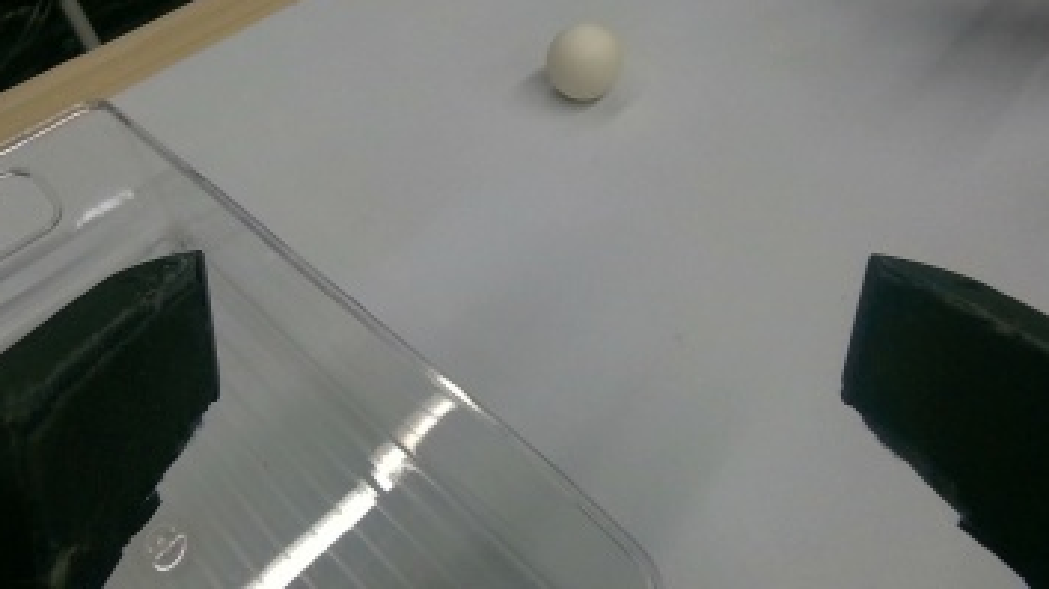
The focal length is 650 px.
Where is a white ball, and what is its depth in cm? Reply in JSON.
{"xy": [583, 52], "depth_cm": 33.3}
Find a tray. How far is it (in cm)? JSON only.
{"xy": [352, 480], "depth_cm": 23.1}
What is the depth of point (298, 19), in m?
0.437
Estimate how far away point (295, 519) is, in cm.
22.3
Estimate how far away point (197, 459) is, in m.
0.239
